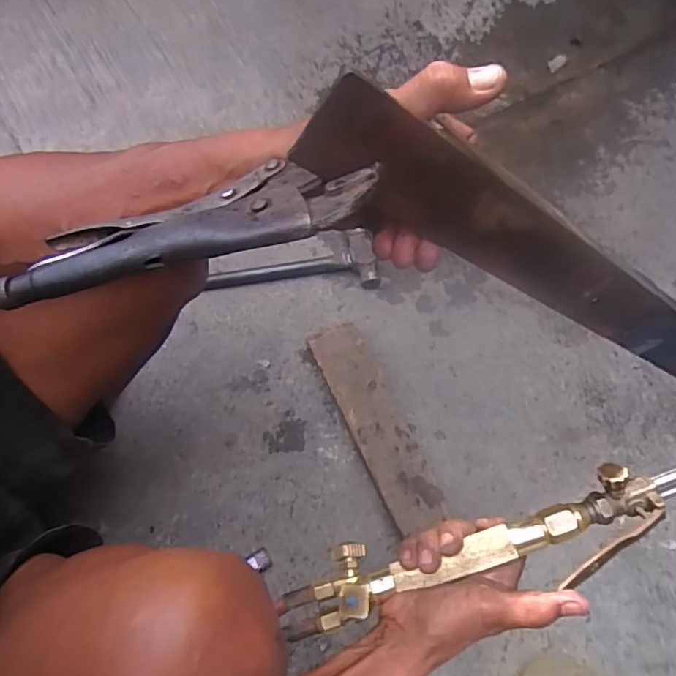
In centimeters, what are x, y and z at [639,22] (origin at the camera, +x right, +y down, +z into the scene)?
(55.6, -58.3, 96.5)

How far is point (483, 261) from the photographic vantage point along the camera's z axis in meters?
0.326

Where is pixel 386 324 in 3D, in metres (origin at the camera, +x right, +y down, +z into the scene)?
(0.070, -0.020, 0.749)

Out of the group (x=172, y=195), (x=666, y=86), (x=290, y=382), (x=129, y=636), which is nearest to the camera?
(x=129, y=636)

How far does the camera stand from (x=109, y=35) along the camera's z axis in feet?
3.060

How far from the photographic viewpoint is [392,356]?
0.729m

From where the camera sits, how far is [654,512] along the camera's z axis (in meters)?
0.411

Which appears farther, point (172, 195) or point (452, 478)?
point (452, 478)

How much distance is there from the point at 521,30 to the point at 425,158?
0.901 metres

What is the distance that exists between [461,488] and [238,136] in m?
0.512

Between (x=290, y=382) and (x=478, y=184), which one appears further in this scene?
(x=290, y=382)

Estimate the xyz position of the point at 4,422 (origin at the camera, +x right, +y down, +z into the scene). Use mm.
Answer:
(-273, 69, 427)

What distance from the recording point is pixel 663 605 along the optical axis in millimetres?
601

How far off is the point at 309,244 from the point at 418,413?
305 millimetres

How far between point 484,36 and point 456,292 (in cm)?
53.1

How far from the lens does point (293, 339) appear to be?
73.1cm

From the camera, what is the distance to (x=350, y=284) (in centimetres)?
76.1

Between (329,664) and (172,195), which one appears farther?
(329,664)

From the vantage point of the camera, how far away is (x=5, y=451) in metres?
0.433

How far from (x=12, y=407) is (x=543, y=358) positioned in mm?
625

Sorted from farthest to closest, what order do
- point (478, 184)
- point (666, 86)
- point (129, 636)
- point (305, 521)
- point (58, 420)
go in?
point (666, 86) > point (305, 521) > point (58, 420) > point (478, 184) > point (129, 636)

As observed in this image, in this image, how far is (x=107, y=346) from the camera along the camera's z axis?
419mm

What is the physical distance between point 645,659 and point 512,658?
0.143 m
